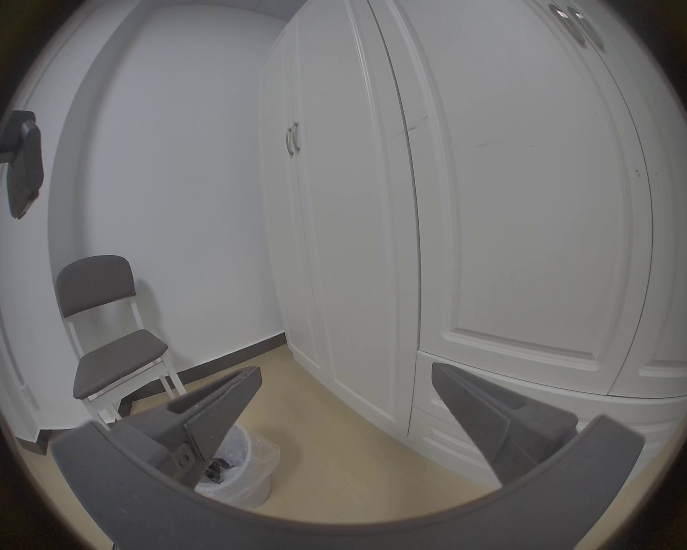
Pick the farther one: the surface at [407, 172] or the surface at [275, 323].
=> surface at [275, 323]
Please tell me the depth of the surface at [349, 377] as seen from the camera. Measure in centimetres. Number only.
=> 60.7
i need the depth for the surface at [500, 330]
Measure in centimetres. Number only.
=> 23.5
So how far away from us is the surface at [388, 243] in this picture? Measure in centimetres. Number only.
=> 37.3
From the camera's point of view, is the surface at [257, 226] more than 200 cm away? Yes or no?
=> no
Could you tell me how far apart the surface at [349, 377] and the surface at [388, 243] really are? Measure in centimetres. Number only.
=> 49.0
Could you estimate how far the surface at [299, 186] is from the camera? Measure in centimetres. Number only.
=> 57.7
